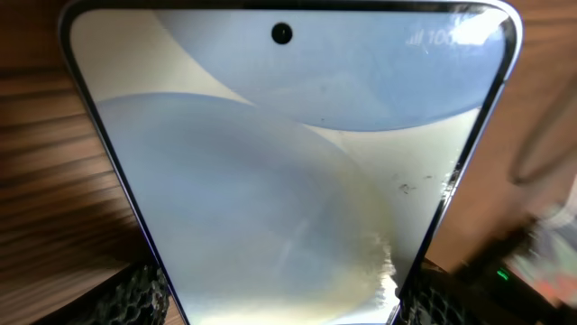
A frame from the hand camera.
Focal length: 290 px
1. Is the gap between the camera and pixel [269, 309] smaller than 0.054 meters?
No.
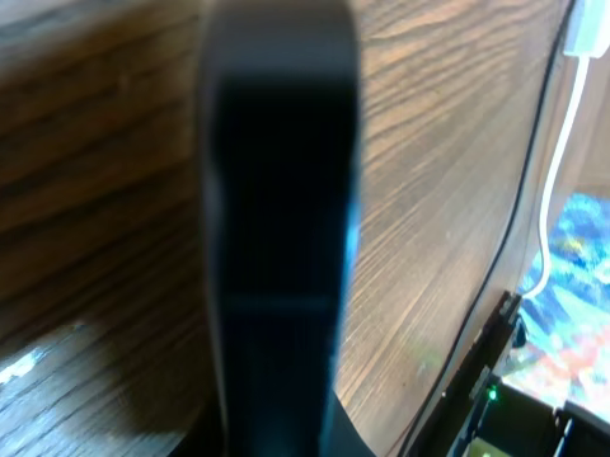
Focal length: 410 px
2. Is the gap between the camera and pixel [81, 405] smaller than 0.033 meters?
No.
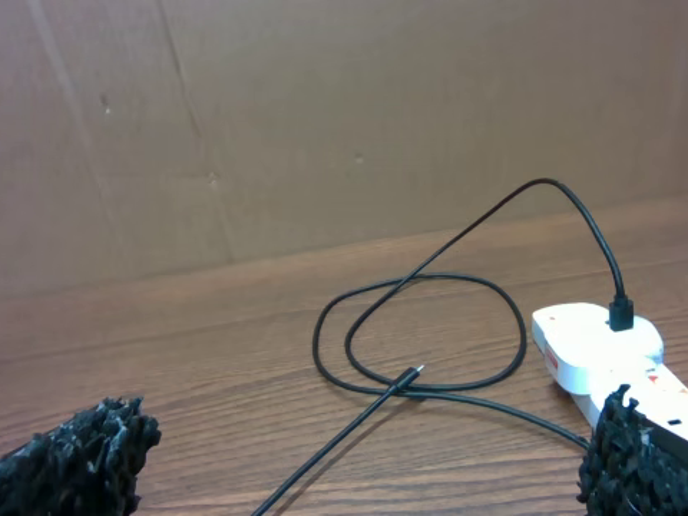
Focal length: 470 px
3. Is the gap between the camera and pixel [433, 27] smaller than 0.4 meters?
No.
